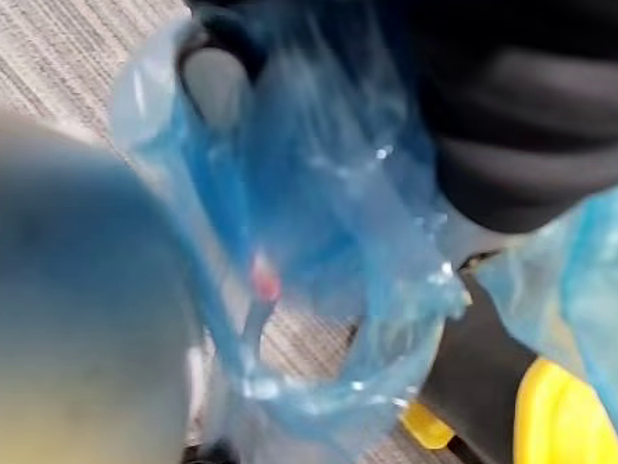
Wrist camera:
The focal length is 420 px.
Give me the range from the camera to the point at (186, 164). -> 10.3 cm
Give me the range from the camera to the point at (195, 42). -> 8.8 cm
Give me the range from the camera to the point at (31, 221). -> 19.4 cm
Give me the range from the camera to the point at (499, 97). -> 4.9 cm
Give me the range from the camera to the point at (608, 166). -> 5.4 cm
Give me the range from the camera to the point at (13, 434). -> 15.7 cm
